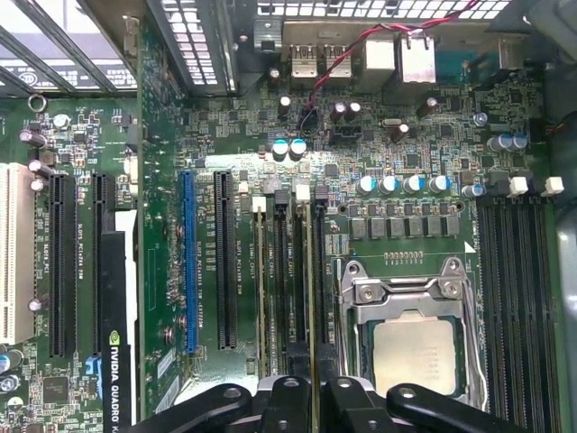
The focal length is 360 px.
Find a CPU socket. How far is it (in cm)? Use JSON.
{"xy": [410, 343], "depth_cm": 18.4}
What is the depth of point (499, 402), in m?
0.190
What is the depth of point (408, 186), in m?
0.190
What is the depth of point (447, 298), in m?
0.190
